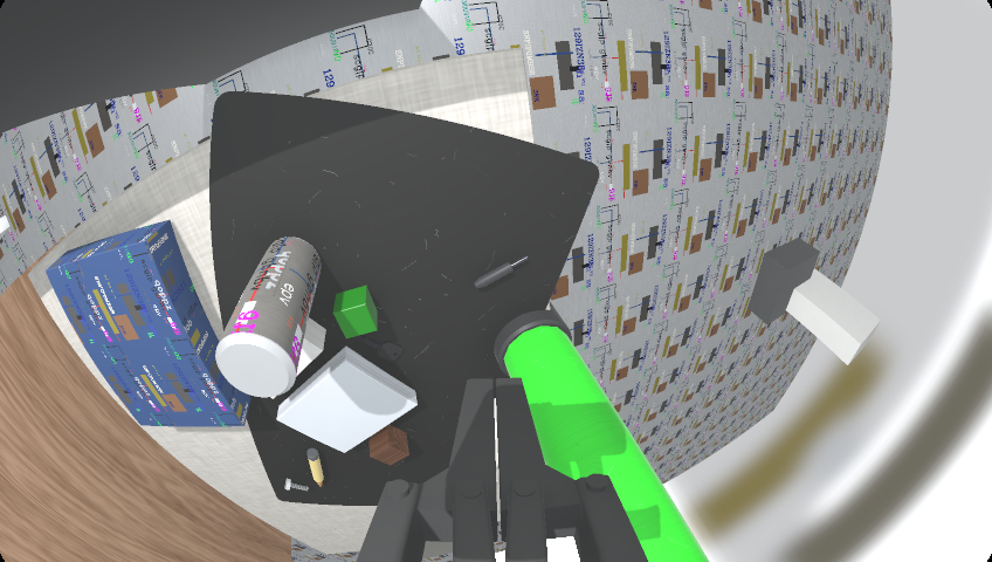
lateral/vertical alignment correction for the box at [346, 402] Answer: Left 15.9 centimeters and down 14.0 centimeters.
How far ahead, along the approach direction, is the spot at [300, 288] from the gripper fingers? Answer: 10.9 centimeters.
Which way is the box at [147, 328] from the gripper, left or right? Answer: Left.
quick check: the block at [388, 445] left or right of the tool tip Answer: Left.
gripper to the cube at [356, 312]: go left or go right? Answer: Left.
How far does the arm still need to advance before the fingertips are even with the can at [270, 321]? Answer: 6.1 centimeters.
